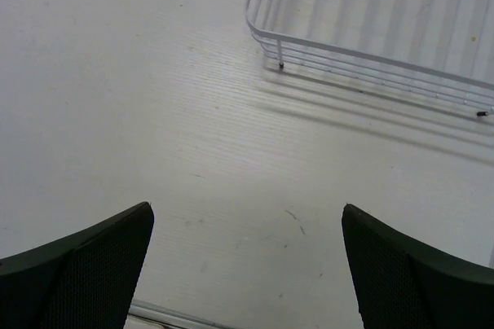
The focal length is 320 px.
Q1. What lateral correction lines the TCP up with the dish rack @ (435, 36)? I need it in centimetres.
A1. Right 20.6 cm.

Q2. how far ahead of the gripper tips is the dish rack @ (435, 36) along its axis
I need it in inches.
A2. 10.8 in.

